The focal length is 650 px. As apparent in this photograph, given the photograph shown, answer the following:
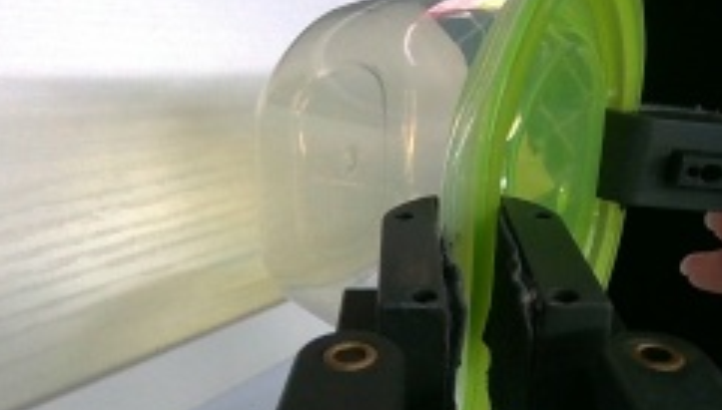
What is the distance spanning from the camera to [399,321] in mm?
77

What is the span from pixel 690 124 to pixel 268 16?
17.4 cm

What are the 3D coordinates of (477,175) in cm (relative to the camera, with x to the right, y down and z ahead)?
(1.9, -0.5, 10.2)

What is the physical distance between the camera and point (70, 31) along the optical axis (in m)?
0.206

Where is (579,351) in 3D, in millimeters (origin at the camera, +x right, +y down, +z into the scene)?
(26, 17, 74)

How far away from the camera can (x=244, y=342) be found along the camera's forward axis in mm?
396

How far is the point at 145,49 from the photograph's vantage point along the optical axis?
0.728 ft

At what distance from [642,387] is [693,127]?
0.396 feet

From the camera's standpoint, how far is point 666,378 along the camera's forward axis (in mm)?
65

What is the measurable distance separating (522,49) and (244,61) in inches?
6.46

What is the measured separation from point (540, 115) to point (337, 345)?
0.344ft

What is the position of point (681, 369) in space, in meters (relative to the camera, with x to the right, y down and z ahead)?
(0.034, 0.018, 0.067)

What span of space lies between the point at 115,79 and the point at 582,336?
0.177 m

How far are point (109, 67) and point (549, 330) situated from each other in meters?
0.177

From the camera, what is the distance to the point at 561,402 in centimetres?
7.6

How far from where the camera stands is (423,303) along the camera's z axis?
7.7 centimetres

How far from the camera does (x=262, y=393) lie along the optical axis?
0.400 meters

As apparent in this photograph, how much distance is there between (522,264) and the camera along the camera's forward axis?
0.086m
